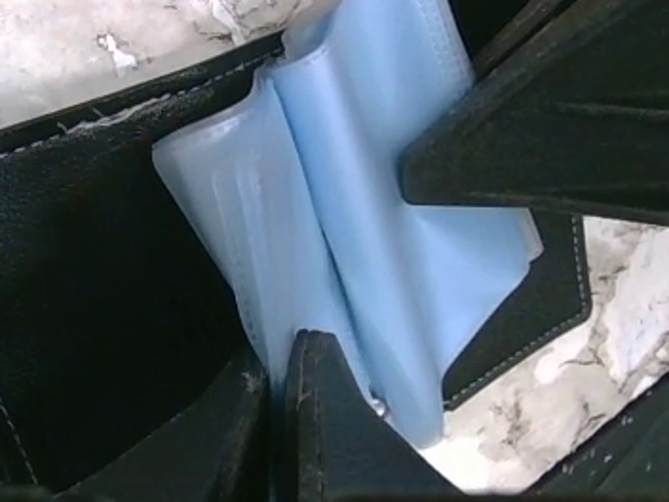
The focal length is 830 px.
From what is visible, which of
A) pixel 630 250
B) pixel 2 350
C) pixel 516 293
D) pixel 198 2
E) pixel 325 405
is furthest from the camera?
pixel 630 250

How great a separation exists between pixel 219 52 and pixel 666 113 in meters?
0.087

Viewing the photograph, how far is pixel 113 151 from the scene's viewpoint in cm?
14.6

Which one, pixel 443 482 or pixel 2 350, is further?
pixel 2 350

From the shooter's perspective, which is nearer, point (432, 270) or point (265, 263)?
point (265, 263)

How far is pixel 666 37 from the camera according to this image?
5.94 inches

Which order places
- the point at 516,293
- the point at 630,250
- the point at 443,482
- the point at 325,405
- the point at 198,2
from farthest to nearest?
the point at 630,250 > the point at 516,293 > the point at 198,2 > the point at 325,405 > the point at 443,482

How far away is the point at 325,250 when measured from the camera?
16.8cm

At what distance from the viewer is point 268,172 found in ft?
0.501

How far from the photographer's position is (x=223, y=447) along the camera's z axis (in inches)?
3.56

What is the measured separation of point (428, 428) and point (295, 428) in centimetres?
9.5

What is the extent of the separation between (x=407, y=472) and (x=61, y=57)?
101mm

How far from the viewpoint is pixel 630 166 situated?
0.556 feet

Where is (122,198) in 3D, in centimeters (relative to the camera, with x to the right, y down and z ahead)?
(-3.8, -0.9, 14.9)

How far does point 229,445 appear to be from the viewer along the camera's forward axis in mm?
91

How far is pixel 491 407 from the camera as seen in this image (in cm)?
22.7

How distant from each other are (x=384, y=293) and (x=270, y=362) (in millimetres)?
54

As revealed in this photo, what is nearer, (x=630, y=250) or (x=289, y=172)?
(x=289, y=172)

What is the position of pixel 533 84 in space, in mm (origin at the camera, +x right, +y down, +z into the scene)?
(38, -32, 159)

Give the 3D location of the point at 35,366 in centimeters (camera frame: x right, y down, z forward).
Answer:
(-5.2, 2.0, 14.3)

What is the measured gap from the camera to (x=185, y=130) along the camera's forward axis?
0.149 metres

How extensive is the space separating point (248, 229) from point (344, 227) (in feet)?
0.087

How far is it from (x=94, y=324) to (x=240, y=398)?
0.171 feet
